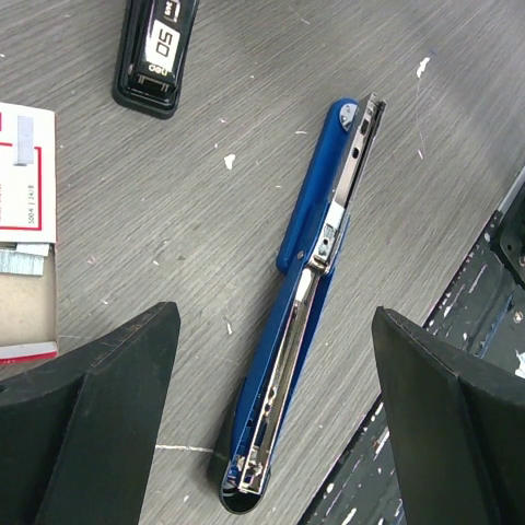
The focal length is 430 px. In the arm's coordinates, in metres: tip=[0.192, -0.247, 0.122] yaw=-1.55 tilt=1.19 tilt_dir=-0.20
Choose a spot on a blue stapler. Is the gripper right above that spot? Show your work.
Blue stapler: pixel (310, 248)
Spot straight below the gripper: (180, 335)
Error right in the picture ~ 0.067 m
Error up in the picture ~ 0.054 m
Picture right, in the arm's axes = (cos(yaw), sin(yaw)) = (cos(-1.55), sin(-1.55)) = (0.021, -1.000)
Picture up, in the arm's axes = (-sin(yaw), cos(yaw)) = (1.000, 0.021)
Move = error right * picture right + error up * picture up = 0.067 * (0.021, -1.000) + 0.054 * (1.000, 0.021) = (0.055, -0.066) m
Target = tip + move = (0.192, -0.247) + (0.055, -0.066) = (0.247, -0.313) m
Distance to move = sqrt(0.055**2 + (-0.066)**2) = 0.086 m
Lined up (within 0.02 m)? 0.086 >= 0.02, so no
